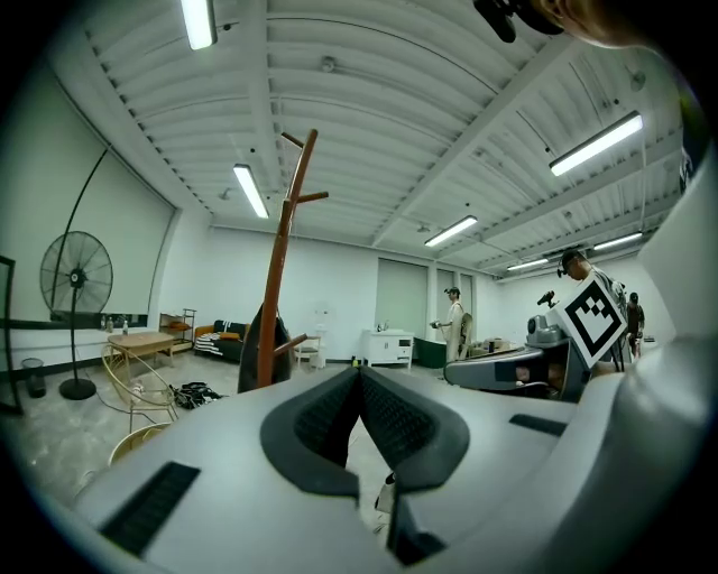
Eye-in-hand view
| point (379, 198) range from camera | 3.151 m |
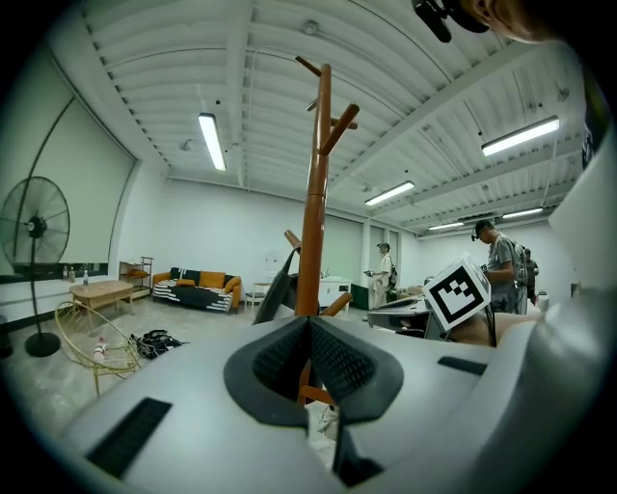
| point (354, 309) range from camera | 4.659 m |
